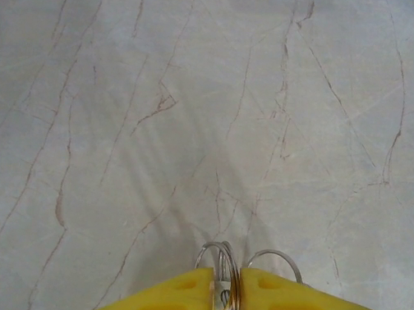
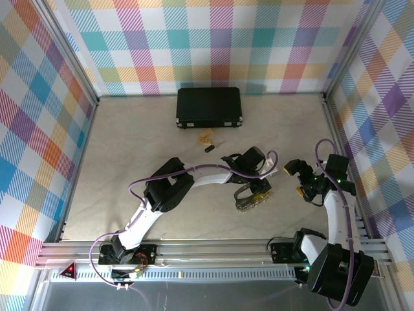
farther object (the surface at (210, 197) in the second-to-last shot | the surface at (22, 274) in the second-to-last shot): the surface at (210, 197) in the second-to-last shot
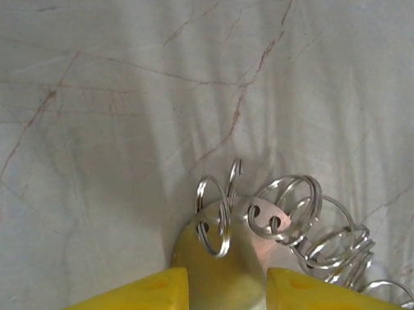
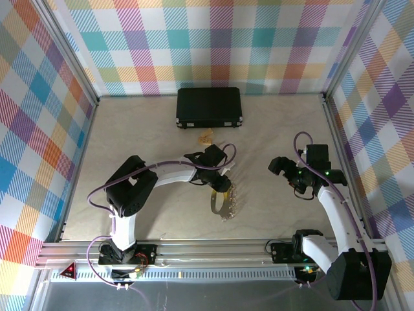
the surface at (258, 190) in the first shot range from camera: 12.3 cm
